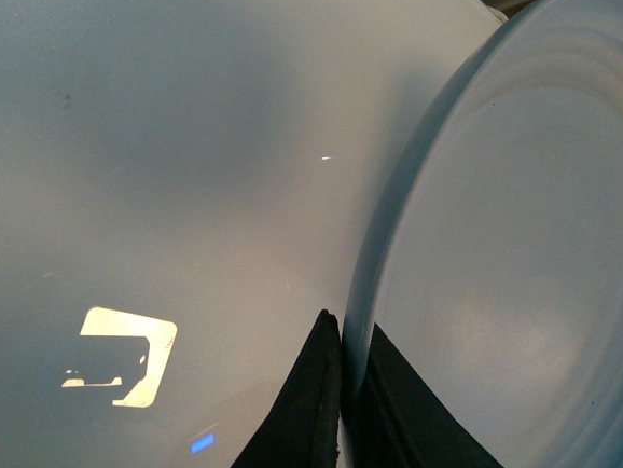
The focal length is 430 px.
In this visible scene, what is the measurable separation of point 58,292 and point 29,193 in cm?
7.4

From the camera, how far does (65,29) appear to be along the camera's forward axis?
30.8cm

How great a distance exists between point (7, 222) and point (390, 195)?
30.5cm

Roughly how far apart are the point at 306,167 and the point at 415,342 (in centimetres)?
32.2

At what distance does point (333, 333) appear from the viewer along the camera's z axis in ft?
0.286

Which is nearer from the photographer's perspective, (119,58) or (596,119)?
(596,119)

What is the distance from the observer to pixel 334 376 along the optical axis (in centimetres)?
7.7

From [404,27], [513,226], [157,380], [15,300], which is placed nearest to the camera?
[513,226]

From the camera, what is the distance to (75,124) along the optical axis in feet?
1.026

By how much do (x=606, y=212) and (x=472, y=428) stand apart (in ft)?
0.308

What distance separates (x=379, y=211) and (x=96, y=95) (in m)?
0.309

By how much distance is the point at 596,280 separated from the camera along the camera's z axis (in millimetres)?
166

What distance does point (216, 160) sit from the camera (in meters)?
0.376

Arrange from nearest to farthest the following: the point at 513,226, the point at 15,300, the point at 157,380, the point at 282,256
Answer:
the point at 513,226, the point at 15,300, the point at 157,380, the point at 282,256

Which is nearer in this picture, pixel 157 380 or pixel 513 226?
pixel 513 226

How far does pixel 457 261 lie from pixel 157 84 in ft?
1.001

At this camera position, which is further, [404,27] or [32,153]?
[404,27]

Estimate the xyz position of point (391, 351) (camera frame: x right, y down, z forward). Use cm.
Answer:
(1.5, 2.2, 8.2)

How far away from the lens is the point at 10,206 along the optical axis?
29.1 cm

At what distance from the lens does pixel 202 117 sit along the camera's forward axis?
368 mm

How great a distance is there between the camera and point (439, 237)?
12.2cm

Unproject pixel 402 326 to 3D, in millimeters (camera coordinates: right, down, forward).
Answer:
(25, 25, 119)

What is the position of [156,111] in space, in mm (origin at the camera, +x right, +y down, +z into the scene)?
(-126, -99, 346)
